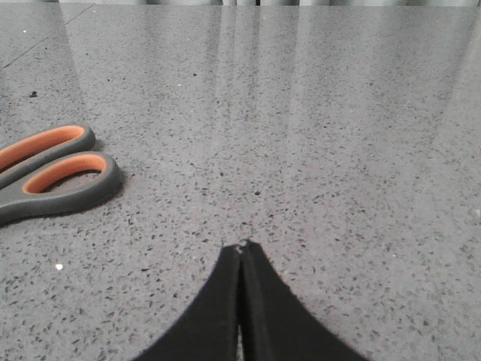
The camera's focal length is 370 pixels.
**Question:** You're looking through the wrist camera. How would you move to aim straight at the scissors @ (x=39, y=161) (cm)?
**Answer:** left 12, up 0

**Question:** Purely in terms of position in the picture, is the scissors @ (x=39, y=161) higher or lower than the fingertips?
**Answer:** higher

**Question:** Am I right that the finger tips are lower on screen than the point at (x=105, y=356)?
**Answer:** no

